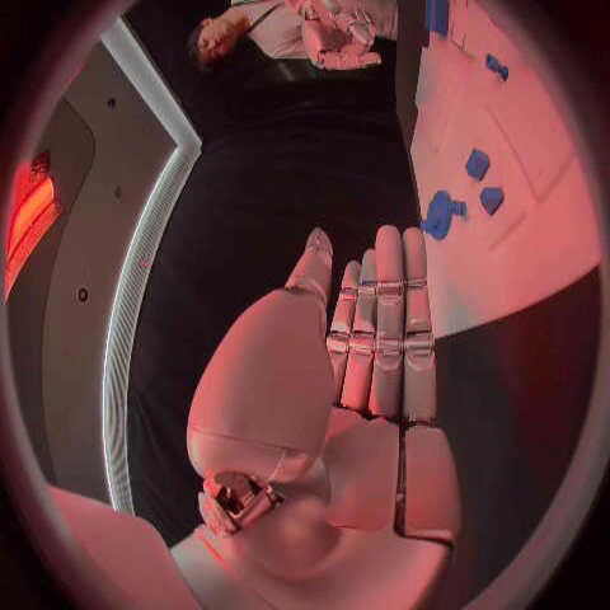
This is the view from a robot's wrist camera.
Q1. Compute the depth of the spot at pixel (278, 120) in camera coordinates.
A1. 0.977 m.

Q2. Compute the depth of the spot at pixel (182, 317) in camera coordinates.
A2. 0.850 m.

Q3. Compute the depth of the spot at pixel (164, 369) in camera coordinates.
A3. 0.828 m.

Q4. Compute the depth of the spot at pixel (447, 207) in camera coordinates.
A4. 0.176 m.

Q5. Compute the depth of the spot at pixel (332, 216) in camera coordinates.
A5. 0.664 m.

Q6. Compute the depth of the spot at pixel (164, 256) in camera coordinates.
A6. 1.084 m.

